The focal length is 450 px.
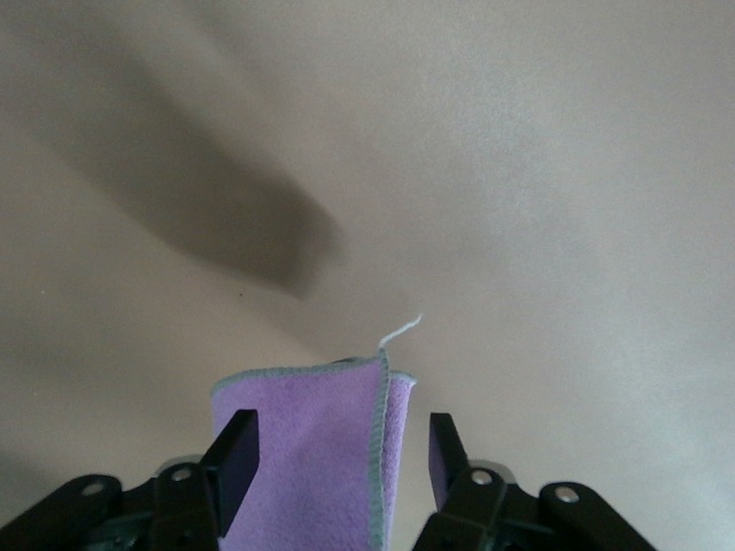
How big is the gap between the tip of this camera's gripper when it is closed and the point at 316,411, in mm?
25

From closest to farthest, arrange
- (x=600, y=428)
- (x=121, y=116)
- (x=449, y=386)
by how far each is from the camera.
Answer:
(x=121, y=116) → (x=449, y=386) → (x=600, y=428)

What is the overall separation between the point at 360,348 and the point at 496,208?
0.165m

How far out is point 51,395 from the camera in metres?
0.398

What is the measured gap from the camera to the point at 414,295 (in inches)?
13.96

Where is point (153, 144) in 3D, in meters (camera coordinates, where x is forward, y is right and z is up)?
(0.267, -0.131, 0.082)

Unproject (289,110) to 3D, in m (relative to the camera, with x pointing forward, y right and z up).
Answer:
(0.260, -0.048, 0.100)

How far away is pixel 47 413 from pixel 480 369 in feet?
1.335

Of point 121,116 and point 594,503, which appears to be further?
point 121,116

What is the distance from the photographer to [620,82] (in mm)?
262

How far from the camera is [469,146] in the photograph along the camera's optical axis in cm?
28.1

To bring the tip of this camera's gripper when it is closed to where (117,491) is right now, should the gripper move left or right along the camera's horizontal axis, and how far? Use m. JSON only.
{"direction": "left", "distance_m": 0.050}

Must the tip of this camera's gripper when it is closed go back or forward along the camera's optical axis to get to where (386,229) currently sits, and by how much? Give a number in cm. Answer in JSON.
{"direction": "forward", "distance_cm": 15.0}

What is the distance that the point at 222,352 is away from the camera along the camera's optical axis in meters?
0.380

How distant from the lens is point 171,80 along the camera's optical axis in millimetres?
246

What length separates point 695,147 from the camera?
292 mm

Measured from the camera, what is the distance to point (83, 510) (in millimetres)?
97

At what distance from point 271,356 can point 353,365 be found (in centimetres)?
19.8

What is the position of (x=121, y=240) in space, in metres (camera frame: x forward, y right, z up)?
(0.305, -0.173, 0.028)

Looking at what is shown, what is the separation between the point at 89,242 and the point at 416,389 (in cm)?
29.7

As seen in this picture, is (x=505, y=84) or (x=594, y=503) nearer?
(x=594, y=503)

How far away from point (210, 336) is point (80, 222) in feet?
0.419

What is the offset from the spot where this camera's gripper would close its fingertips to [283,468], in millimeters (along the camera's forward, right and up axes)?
(13, -25, -13)

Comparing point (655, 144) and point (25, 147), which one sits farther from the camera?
point (655, 144)

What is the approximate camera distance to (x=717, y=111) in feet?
0.913

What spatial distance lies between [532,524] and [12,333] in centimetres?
40.7

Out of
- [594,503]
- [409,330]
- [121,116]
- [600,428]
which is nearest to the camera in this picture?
[594,503]
